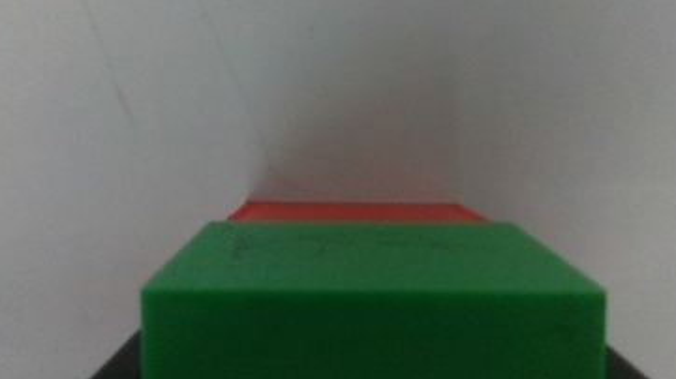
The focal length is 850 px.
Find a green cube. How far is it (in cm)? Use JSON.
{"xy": [374, 353], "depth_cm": 9.9}
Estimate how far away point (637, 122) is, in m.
0.191
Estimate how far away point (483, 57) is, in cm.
19.0
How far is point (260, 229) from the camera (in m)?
0.148
